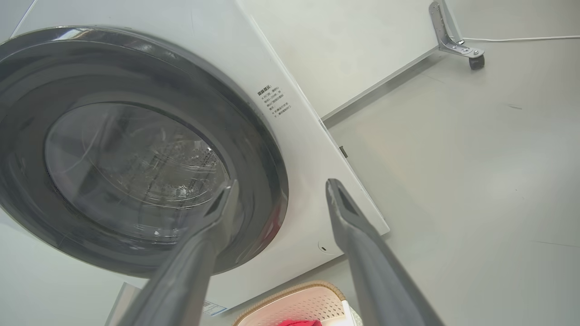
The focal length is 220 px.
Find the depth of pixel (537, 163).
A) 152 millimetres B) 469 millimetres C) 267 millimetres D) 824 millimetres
B

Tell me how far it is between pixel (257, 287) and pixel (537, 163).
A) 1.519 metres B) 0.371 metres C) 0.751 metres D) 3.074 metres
C

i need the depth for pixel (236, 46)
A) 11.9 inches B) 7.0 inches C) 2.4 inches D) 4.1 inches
A

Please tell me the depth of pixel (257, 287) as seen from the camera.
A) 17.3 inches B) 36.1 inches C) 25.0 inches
C

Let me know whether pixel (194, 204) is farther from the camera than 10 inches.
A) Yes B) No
A

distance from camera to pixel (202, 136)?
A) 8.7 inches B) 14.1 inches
B

